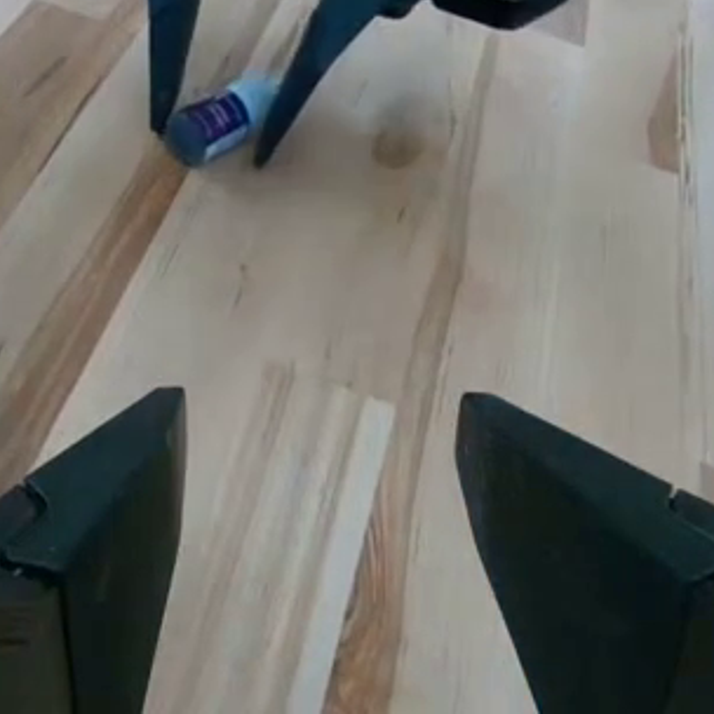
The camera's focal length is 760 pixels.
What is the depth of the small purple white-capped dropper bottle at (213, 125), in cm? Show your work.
Real size ≈ 4.4 cm
Endpoints: (170, 148), (276, 93)
Size in pixels = √((276 - 170)² + (148 - 93)²) = 119 px
Distance = focal length · real size / size in pixels = 760 · 4.4 / 119 = 28.1 cm
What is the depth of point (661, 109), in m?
0.334
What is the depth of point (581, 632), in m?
0.075
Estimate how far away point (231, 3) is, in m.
0.323
